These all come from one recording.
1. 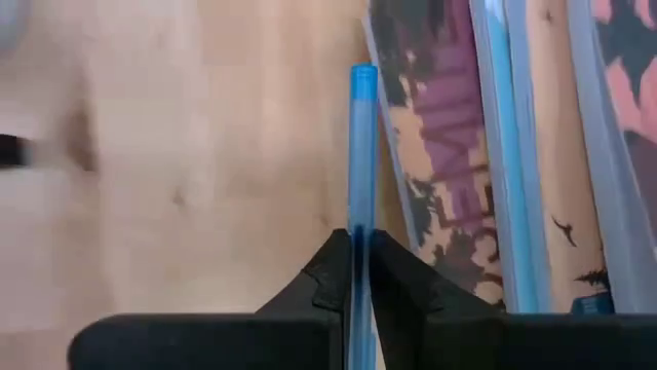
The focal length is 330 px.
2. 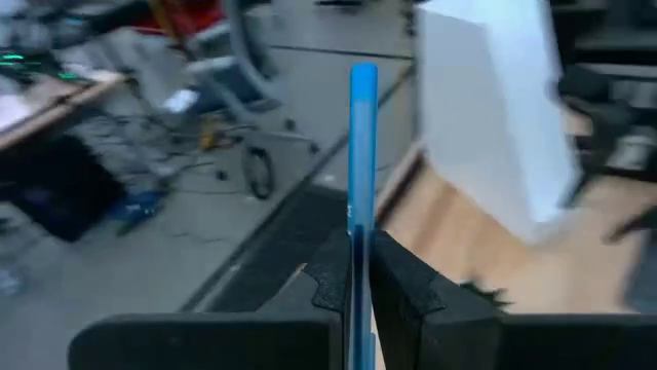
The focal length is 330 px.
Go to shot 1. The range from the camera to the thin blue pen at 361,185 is 10 cm.
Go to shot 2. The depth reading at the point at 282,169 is 214 cm.
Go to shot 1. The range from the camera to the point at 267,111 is 13 cm.
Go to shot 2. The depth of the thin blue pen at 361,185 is 10 cm.
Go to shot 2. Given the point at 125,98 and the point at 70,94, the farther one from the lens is the point at 125,98.
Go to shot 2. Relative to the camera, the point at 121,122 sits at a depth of 227 cm.
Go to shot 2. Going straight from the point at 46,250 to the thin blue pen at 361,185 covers 268 cm.
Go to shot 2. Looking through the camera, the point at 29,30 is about 189 cm away.
